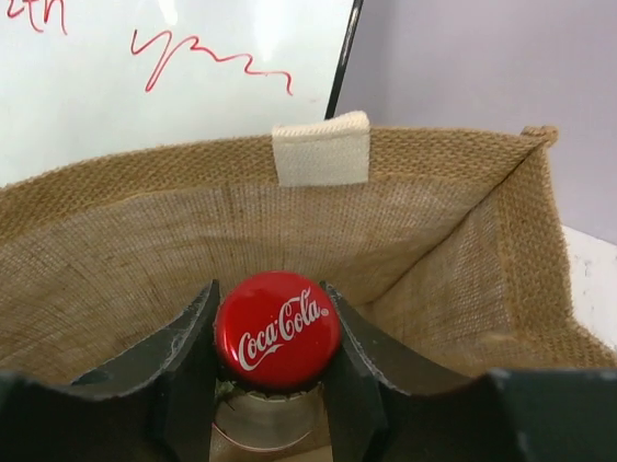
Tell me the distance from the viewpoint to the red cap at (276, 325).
10.8 cm.
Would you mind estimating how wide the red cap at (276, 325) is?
Around 3.1 cm across.
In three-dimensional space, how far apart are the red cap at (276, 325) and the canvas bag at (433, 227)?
My estimate is 13.4 cm.
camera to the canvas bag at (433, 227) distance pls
21.3 cm.
